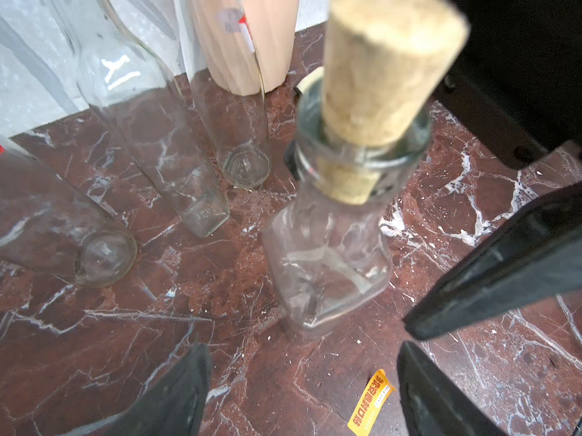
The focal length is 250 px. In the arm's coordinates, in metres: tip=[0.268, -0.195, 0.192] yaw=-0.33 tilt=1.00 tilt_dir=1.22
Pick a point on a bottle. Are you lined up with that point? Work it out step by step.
Bottle: at (26, 218)
Spot straight below the gripper: (296, 365)
Gap right in the picture ≈ -0.208 m
Gap up in the picture ≈ 0.089 m
Picture right, in the arm's axes = (cos(yaw), sin(yaw)) = (cos(-0.33), sin(-0.33)) = (0.946, -0.324)
Picture up, in the arm's axes = (-sin(yaw), cos(yaw)) = (0.324, 0.946)
Move = gap right · picture right + gap up · picture up = -0.208 · (0.946, -0.324) + 0.089 · (0.324, 0.946) = (-0.168, 0.152) m
New position = tip + move = (0.268, -0.195) + (-0.168, 0.152) = (0.100, -0.043) m
Length of the move = √((-0.168)² + 0.152²) = 0.227 m
Lined up (within 0.02 m)? 0.227 ≥ 0.02, so no
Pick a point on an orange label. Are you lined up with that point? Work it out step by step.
Orange label: at (378, 389)
Spot straight below the gripper: (296, 365)
Gap right in the picture ≈ 0.083 m
Gap up in the picture ≈ -0.020 m
Picture right, in the arm's axes = (cos(yaw), sin(yaw)) = (cos(-0.33), sin(-0.33)) = (0.946, -0.324)
Picture up, in the arm's axes = (-sin(yaw), cos(yaw)) = (0.324, 0.946)
Move = gap right · picture right + gap up · picture up = 0.083 · (0.946, -0.324) + (-0.020) · (0.324, 0.946) = (0.072, -0.046) m
New position = tip + move = (0.268, -0.195) + (0.072, -0.046) = (0.340, -0.241) m
Length of the move = √(0.072² + (-0.046)²) = 0.085 m
Lined up (within 0.02 m)? 0.085 ≥ 0.02, so no
